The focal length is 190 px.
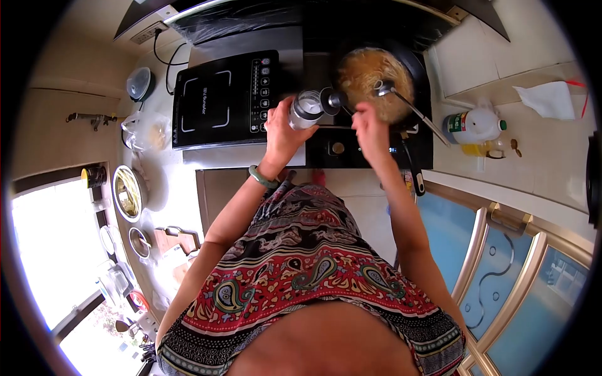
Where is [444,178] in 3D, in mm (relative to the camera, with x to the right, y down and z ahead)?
(663, -13, 761)

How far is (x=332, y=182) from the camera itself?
158.5 centimetres

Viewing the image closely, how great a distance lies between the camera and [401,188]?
369 mm

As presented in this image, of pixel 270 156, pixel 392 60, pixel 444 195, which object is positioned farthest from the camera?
pixel 444 195

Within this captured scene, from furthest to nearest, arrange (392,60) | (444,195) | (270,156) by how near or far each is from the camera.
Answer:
(444,195)
(392,60)
(270,156)

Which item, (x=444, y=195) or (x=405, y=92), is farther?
(x=444, y=195)

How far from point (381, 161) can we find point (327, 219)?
18.3 cm

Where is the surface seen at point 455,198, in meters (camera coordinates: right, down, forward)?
(0.829, 0.096, 0.842)

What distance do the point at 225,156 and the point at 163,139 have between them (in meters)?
0.36

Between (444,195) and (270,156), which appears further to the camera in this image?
(444,195)

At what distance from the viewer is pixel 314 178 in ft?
4.52

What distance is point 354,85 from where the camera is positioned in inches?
20.84

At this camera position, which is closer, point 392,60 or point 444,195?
point 392,60

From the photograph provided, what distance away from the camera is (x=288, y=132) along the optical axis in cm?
35.6

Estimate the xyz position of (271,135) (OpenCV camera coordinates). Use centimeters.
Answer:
(-6.8, -8.7, 36.3)

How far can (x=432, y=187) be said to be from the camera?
2.910 ft

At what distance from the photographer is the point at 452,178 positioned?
2.450 ft

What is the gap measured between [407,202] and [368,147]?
14.2 centimetres

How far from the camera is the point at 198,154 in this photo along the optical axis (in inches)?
21.34

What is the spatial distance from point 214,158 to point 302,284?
485 millimetres

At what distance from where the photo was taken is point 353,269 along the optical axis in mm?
240

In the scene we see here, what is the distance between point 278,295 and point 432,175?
2.909 feet

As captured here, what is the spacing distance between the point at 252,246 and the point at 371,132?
0.30 meters
